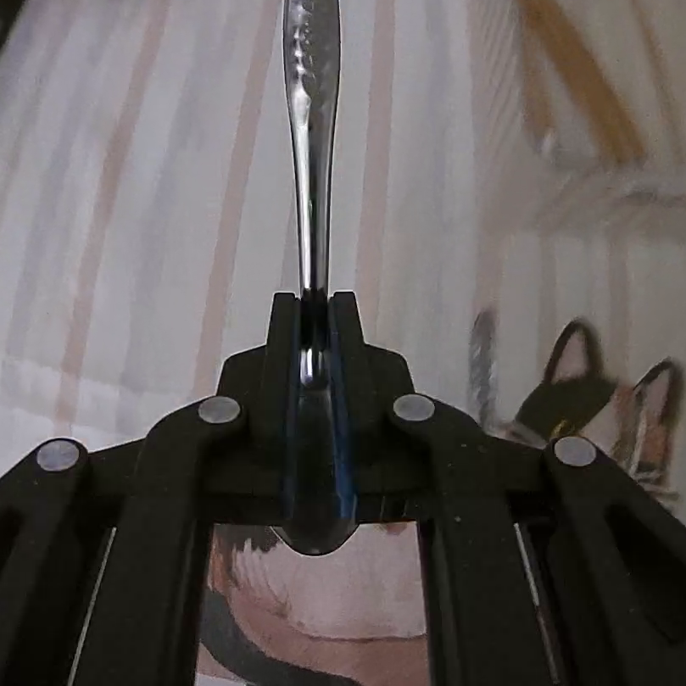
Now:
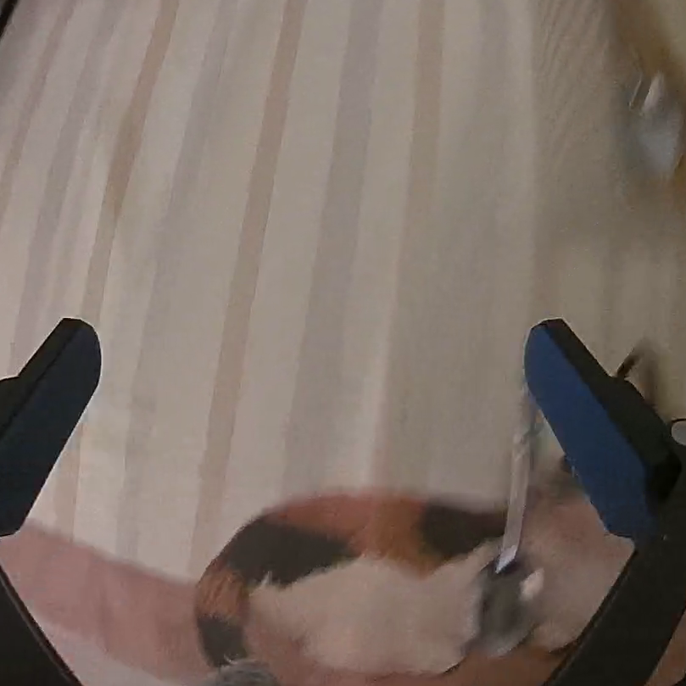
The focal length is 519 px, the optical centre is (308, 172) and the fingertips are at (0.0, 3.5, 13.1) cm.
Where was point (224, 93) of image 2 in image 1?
[203, 107]
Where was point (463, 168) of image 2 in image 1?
[412, 166]
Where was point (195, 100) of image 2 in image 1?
[178, 113]
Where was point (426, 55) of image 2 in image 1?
[380, 70]
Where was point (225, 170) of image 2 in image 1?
[204, 173]
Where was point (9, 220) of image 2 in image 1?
[6, 222]
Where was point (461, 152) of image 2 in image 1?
[410, 152]
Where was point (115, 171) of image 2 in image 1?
[106, 176]
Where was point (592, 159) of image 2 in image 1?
[525, 156]
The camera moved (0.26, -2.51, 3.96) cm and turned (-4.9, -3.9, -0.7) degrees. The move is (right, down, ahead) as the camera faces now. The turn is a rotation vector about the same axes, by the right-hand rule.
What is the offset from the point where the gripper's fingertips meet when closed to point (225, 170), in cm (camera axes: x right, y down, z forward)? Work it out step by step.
Same point in image 1: (204, 173)
Lens distortion: small
Without the rotation = (204, 173) rotated by (4.9, 3.9, 0.7) degrees = (240, 128)
Disparity in y = 128 − 170 = -42 px
Pixels from centre = 128 − 172 = -44 px
Depth = (focal length × move down − pixels from centre × move ahead) ÷ disparity = (519 × (-2.51) − (-44) × 3.96) ÷ (-42) = (-1302.69 − (-174.24)) ÷ (-42) = -1128.45 ÷ (-42) = 26.9 cm
Right of the camera = (x − centre x) × depth ÷ focal length = (225 − 308) × 26.9 ÷ 519 = -4.3 cm
Down from the camera = (y − centre y) × depth ÷ focal length = (170 − 172) × 26.9 ÷ 519 = -0.1 cm
From the fingertips = (right, down, depth) − fingertips = (-4.3, -0.1, 26.9) − (0.0, 3.5, 13.1) = (-4.3, -3.6, 13.8) cm
Would closing now pinch that exact spot? no
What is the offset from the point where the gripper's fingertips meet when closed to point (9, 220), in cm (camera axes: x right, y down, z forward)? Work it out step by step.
Same point in image 1: (6, 222)
Lens distortion: large, but it has little effect on this depth
Without the rotation = (6, 222) rotated by (4.9, 3.9, 0.7) degrees = (52, 173)
Disparity in y = 173 − 220 = -47 px
Pixels from centre = 173 − 172 = 1 px
Depth = (focal length × move down − pixels from centre × move ahead) ÷ disparity = (519 × (-2.51) − 1 × 3.96) ÷ (-47) = (-1302.69 − 3.96) ÷ (-47) = -1306.65 ÷ (-47) = 27.8 cm
Right of the camera ≈ -18.3 cm
Down from the camera ≈ 2.9 cm
From the fingertips = (right, down, depth) − fingertips = (-18.3, 2.9, 27.8) − (0.0, 3.5, 13.1) = (-18.3, -0.6, 14.7) cm
Would closing now pinch that exact spot? no
